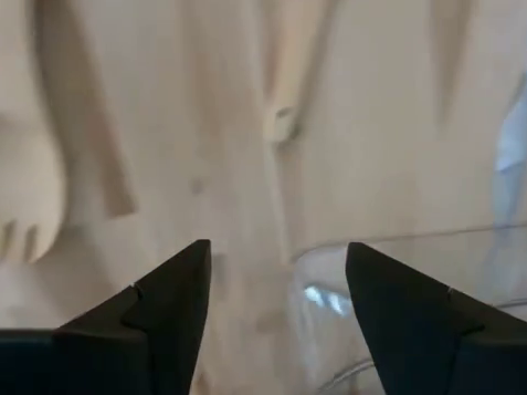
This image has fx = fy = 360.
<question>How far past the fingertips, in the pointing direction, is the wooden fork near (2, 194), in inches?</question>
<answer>roughly 3.7 inches</answer>
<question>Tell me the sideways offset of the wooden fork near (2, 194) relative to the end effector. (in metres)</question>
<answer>left: 0.149 metres</answer>
